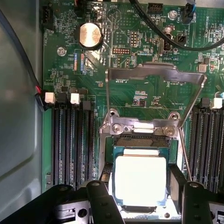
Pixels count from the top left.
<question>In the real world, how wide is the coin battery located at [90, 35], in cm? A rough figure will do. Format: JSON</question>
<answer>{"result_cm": 2}</answer>
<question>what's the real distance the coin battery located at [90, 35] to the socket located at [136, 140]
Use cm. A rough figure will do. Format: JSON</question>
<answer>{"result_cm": 10}</answer>
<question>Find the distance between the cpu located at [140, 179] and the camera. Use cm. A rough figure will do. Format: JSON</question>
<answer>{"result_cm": 14}</answer>
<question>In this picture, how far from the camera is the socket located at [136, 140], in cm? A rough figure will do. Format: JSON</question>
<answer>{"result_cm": 16}</answer>
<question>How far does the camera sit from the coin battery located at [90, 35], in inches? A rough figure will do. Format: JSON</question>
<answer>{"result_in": 6}</answer>
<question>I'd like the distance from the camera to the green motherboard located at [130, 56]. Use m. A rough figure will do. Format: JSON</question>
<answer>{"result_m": 0.16}</answer>
